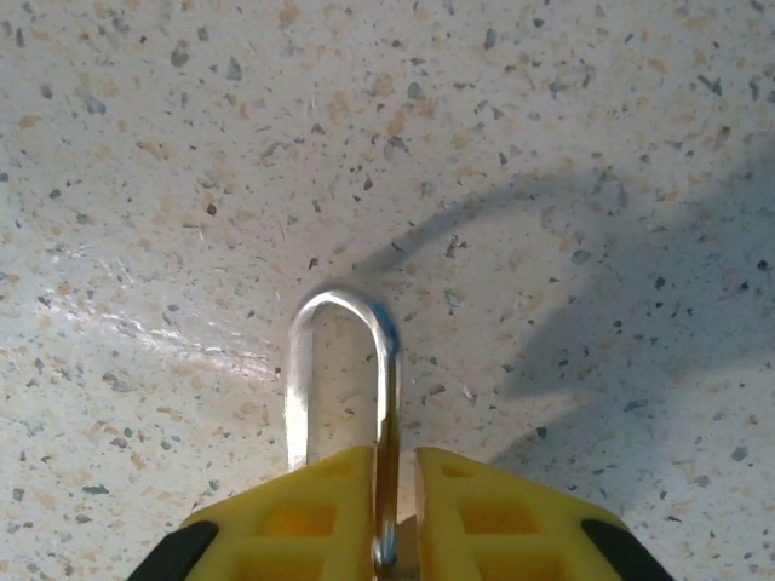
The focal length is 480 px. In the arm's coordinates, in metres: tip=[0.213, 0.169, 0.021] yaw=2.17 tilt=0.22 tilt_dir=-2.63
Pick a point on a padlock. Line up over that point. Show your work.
Padlock: at (385, 351)
Spot straight below the gripper: (395, 454)
Offset right in the image ~ -0.002 m
Offset up in the image ~ 0.021 m
Image right, in the arm's axes = (cos(yaw), sin(yaw)) = (cos(2.17), sin(2.17)) = (-0.564, 0.826)
Image up, in the arm's axes = (-sin(yaw), cos(yaw)) = (-0.826, -0.564)
Move = offset right * image right + offset up * image up = -0.002 * (-0.564, 0.826) + 0.021 * (-0.826, -0.564) = (-0.016, -0.013) m
Goal = tip + move = (0.213, 0.169) + (-0.016, -0.013) = (0.197, 0.156) m
Distance to move = sqrt((-0.016)**2 + (-0.013)**2) = 0.021 m
Lined up before the move (within 0.02 m)? 0.021 >= 0.02, so no
